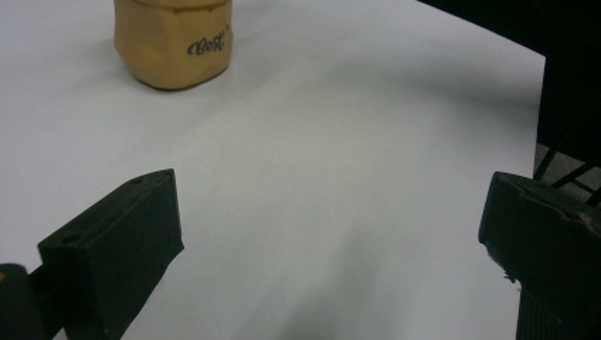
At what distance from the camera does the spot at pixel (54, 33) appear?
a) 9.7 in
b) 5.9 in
a

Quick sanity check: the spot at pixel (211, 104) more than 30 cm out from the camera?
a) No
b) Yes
a

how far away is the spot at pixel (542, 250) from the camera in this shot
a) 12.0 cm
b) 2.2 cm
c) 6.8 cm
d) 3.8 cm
c

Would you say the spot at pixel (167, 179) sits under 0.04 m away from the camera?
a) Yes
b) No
b

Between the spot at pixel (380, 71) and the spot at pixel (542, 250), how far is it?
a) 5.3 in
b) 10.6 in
b

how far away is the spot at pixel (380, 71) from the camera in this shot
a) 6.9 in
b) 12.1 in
b

